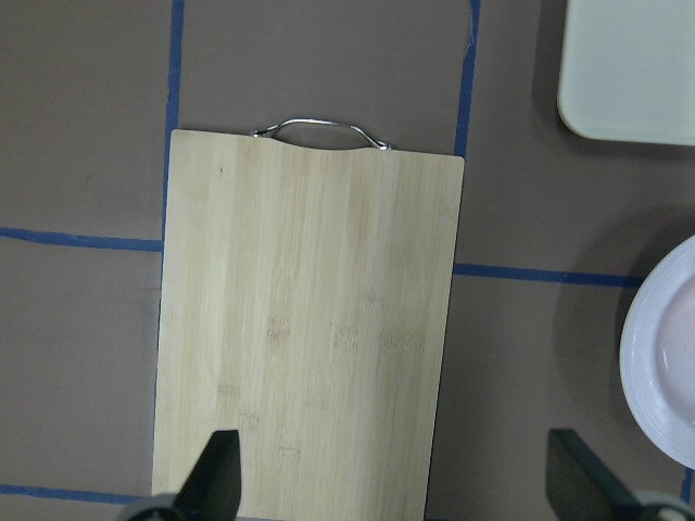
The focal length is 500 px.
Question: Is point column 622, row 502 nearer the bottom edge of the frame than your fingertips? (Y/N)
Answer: Y.

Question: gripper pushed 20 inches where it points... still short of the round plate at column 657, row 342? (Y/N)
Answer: N.

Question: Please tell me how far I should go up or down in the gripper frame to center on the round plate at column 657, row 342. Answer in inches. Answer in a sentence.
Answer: Move the gripper 1.5 inches down.

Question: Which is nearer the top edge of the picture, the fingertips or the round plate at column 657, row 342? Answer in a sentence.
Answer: The round plate at column 657, row 342 is nearer the top of the picture than the fingertips.

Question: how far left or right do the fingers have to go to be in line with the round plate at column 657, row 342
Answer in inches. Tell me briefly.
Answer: About 9.5 inches right, I think.

